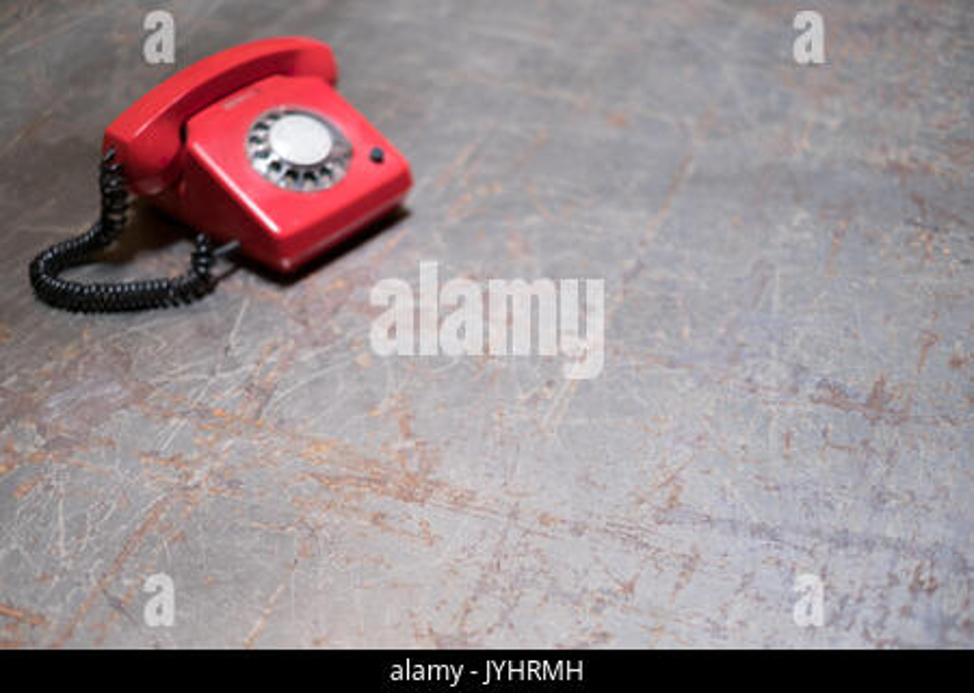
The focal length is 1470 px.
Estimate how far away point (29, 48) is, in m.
1.237
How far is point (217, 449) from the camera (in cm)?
110.5
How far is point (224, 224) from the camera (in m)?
1.211
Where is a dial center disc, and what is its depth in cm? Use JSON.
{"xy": [299, 139], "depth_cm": 122.4}
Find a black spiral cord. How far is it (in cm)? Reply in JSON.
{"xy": [102, 241], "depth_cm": 120.2}
